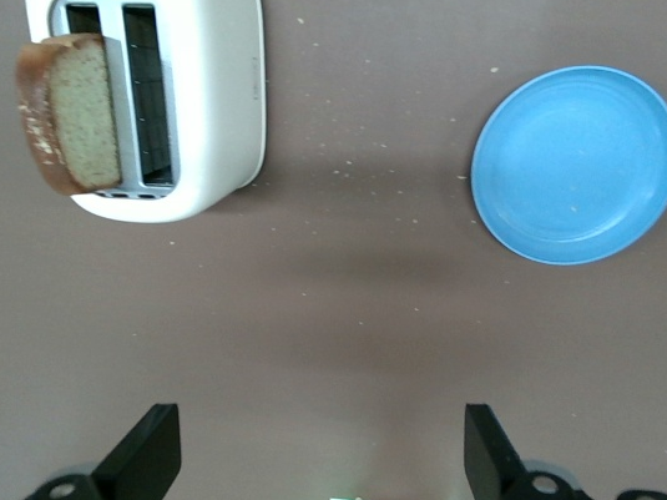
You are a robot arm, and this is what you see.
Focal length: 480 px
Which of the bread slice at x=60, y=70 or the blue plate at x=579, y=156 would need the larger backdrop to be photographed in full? The blue plate.
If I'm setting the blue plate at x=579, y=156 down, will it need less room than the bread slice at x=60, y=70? No.
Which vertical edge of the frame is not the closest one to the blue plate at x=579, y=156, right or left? Left.
